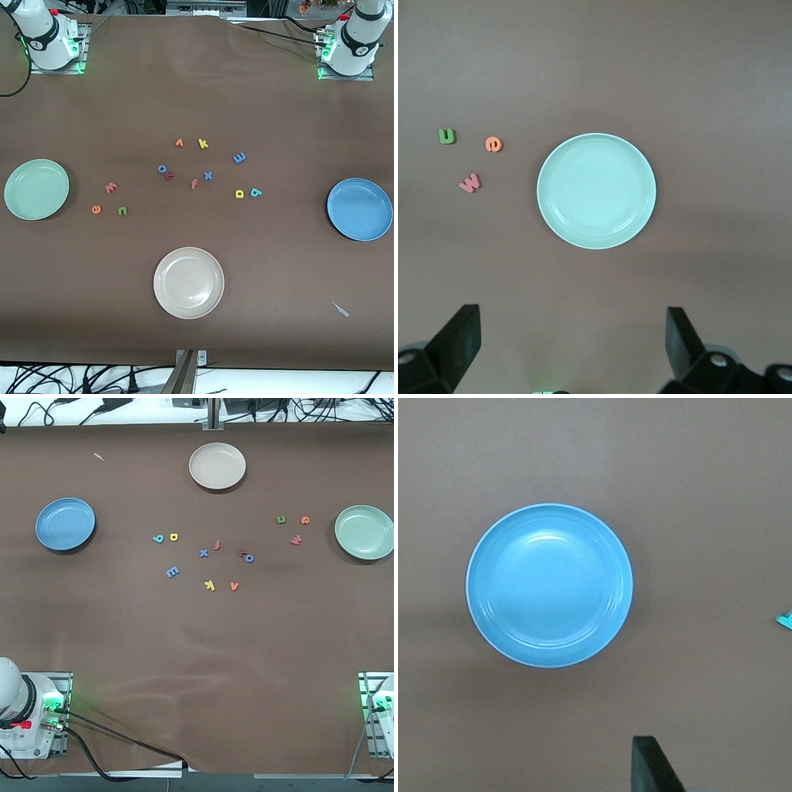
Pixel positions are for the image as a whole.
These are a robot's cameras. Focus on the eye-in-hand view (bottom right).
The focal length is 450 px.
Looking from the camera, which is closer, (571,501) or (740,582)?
(571,501)

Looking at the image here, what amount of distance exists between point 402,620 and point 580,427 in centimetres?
31.9

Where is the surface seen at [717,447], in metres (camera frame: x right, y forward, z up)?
(0.145, 0.562, 0.178)

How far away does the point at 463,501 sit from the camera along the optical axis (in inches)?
20.55

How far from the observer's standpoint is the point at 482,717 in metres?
0.571

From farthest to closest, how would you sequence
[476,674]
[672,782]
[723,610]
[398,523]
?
1. [723,610]
2. [476,674]
3. [398,523]
4. [672,782]

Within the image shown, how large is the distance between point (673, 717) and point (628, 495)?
29.2 centimetres

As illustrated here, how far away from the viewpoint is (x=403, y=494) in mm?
508

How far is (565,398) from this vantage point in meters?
0.522

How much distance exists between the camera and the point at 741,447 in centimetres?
56.7

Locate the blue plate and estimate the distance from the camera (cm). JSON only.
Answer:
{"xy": [548, 585], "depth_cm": 55.0}

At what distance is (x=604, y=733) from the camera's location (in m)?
0.601

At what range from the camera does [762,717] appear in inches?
24.91

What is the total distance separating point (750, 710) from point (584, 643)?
0.243 metres

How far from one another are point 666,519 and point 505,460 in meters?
0.208

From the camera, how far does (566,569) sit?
1.807 feet

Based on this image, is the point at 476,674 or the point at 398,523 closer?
the point at 398,523

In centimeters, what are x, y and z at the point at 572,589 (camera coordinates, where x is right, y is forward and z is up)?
(-2.9, 55.5, 0.7)
